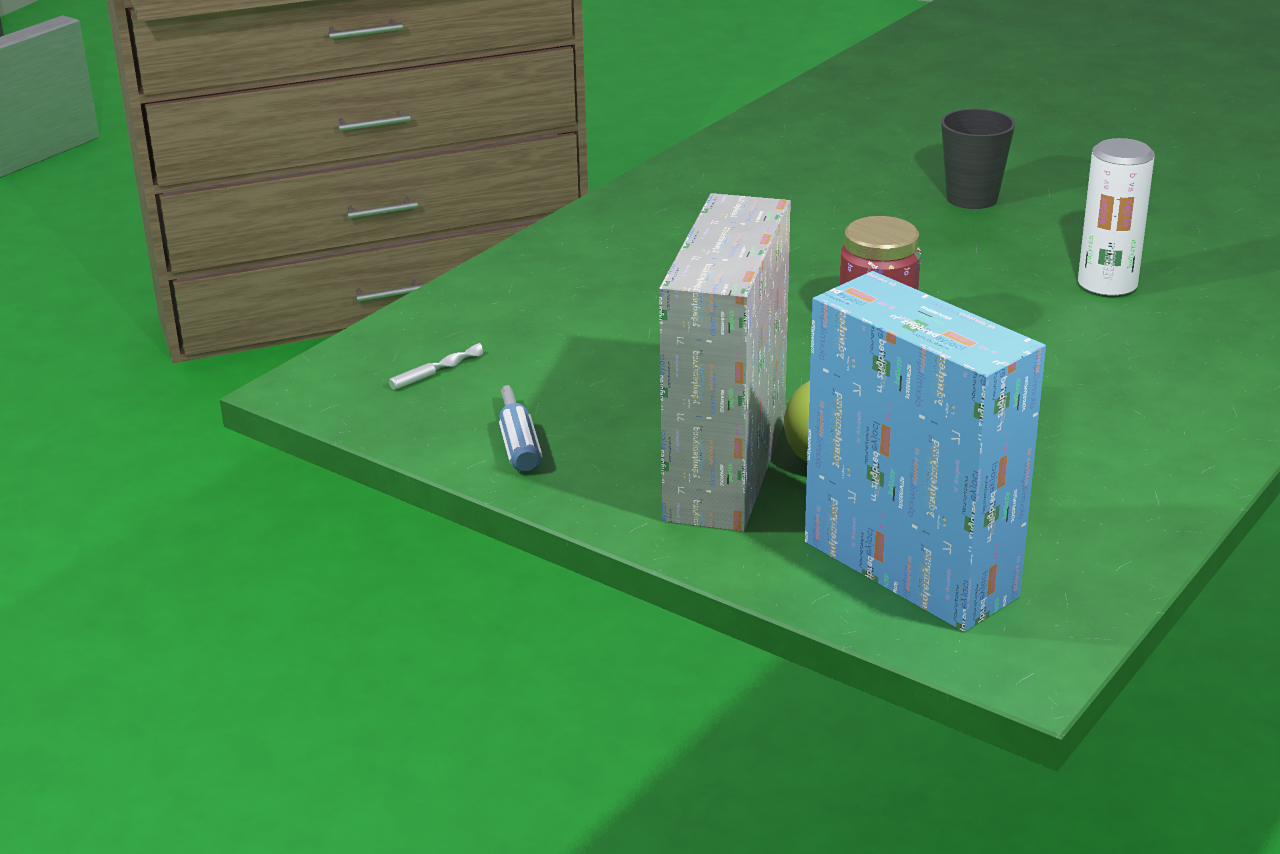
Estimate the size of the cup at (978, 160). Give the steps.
Physical size ≈ 10.1 cm
Edges: (978, 109), (978, 208)
Apparent size = 208 − 109 = 99 px
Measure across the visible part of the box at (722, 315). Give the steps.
Physical size ≈ 24.9 cm
Edges: (717, 527), (726, 195)
Apparent size = √((726 − 717)² + (527 − 195)²) = 332 px
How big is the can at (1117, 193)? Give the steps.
Physical size ≈ 14.1 cm
Edges: (1104, 296), (1125, 138)
Apparent size = √((1125 − 1104)² + (296 − 138)²) = 159 px
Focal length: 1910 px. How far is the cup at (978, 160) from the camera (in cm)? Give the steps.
Distance = focal length × physical size / apparent size = 1910 × 10.1 / 99 = 194.9 cm
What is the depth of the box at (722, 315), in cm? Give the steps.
Distance = focal length × physical size / apparent size = 1910 × 24.9 / 332 = 143.2 cm
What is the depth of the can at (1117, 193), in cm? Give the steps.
Distance = focal length × physical size / apparent size = 1910 × 14.1 / 159 = 169.4 cm
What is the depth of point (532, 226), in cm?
186.5
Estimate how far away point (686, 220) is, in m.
1.871
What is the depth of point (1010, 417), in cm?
122.9
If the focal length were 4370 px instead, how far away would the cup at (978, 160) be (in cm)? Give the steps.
Distance = focal length × physical size / apparent size = 4370 × 10.1 / 99 = 445.8 cm
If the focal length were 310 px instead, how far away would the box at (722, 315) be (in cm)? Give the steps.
Distance = focal length × physical size / apparent size = 310 × 24.9 / 332 = 23.2 cm
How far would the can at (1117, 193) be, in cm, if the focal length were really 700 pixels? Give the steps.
Distance = focal length × physical size / apparent size = 700 × 14.1 / 159 = 62.1 cm
